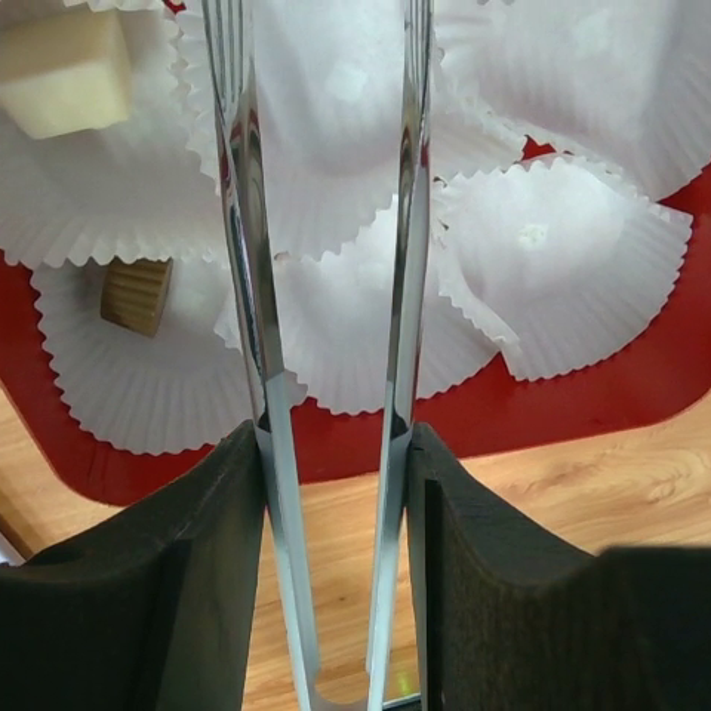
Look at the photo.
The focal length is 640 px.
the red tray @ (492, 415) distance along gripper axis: 1.1in
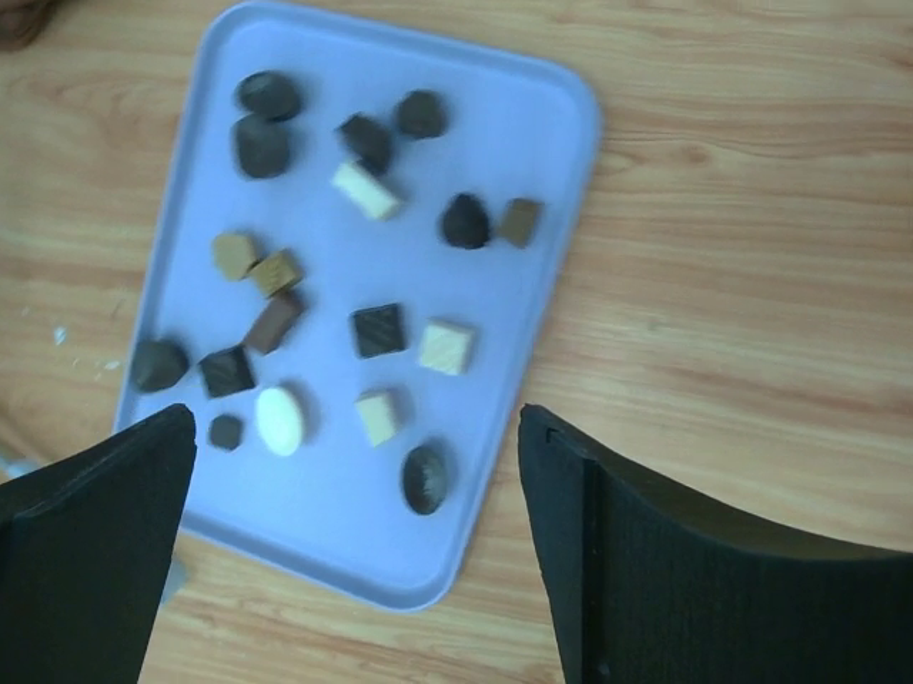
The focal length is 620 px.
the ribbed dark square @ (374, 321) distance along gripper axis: 5.5in
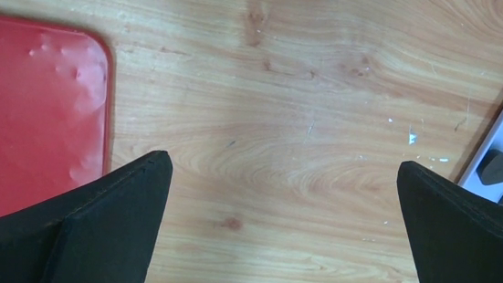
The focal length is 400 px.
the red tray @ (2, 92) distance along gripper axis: 4.1in
